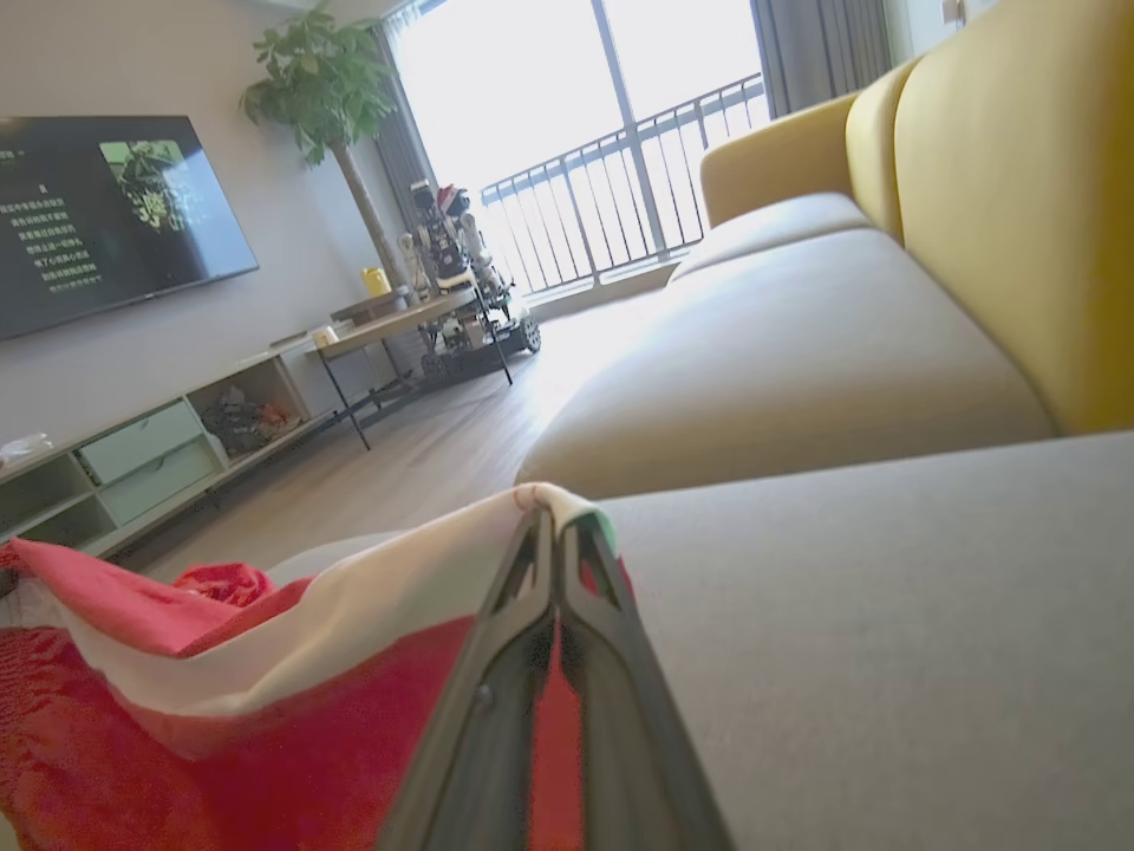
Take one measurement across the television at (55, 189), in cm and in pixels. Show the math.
True size ≈ 76.6 cm
Opposite edges: (35, 118), (90, 314)
Size in the image = √((90 − 35)² + (314 − 118)²) = 204 px
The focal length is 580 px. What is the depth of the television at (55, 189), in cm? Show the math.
Depth = focal length × true size / size in the image = 580 × 76.6 / 204 = 217.8 cm
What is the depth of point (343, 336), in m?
2.680
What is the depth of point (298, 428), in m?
2.679
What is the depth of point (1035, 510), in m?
0.295
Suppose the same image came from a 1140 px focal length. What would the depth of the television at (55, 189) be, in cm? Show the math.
Depth = focal length × true size / size in the image = 1140 × 76.6 / 204 = 428.1 cm
